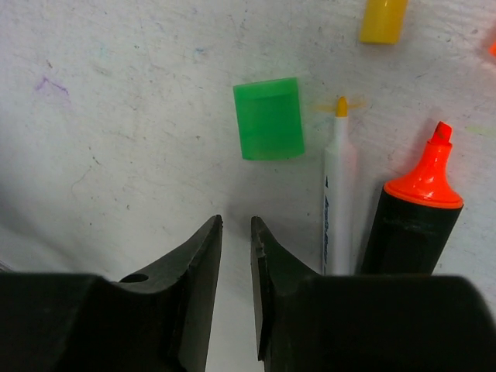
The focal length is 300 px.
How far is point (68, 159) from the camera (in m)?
0.190
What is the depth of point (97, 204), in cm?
19.7
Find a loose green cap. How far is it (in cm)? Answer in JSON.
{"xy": [267, 119], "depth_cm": 12.2}
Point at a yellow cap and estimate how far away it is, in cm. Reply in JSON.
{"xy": [384, 18], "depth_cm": 9.7}
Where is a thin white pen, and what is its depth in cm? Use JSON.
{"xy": [339, 194], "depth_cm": 12.8}
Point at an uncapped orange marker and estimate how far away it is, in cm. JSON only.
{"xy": [415, 216], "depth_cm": 11.0}
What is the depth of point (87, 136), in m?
0.177
